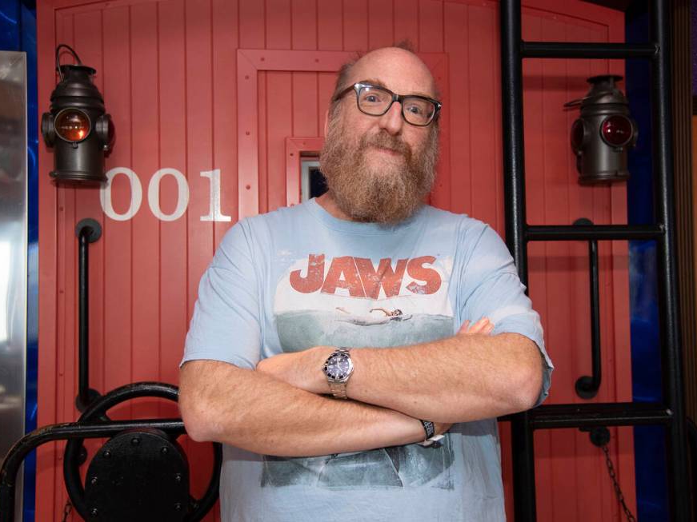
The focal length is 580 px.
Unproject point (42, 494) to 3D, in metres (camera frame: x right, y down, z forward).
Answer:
(-1.08, 0.82, 2.06)

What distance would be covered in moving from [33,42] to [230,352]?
1567 millimetres

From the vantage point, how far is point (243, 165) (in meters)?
2.13

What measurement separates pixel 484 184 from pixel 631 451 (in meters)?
1.17

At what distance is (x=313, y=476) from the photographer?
1.28 metres

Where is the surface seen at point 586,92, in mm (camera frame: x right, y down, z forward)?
(927, -658, 2275)

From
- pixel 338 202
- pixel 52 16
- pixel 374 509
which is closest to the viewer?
pixel 374 509

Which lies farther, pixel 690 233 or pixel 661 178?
pixel 690 233

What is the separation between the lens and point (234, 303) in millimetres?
1340

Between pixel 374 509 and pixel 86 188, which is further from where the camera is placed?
pixel 86 188

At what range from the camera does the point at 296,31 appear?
216 cm

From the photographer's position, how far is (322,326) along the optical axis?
137cm

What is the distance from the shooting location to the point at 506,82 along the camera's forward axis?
5.88ft

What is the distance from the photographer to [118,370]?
6.92 ft

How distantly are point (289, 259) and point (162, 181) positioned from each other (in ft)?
3.02

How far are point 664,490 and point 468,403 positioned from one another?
4.79ft

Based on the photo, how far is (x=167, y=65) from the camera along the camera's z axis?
2.14 m

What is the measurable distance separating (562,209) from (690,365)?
29.7 inches

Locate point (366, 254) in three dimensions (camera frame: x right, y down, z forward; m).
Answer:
(0.04, -0.02, 1.47)

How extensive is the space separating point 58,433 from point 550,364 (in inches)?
49.9

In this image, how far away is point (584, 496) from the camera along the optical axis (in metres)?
2.23

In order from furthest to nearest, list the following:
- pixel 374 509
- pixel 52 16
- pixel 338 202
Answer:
pixel 52 16 → pixel 338 202 → pixel 374 509
